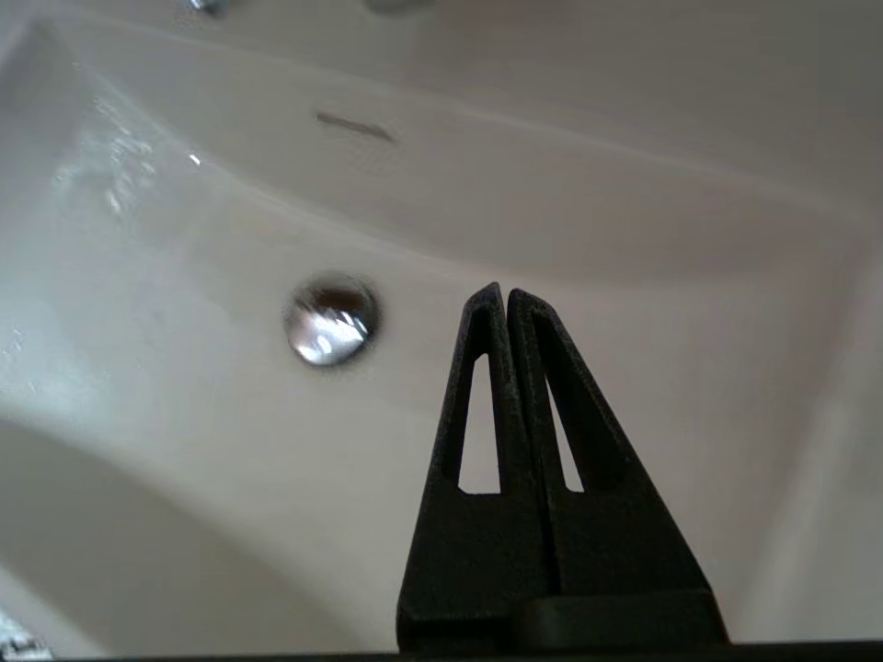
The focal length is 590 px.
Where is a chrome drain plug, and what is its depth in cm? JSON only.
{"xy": [331, 315], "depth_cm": 40.5}
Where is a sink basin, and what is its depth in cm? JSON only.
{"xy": [164, 481], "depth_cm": 38.7}
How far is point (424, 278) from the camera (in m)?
0.401
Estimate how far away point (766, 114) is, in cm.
24.6
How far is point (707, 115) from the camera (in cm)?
25.3
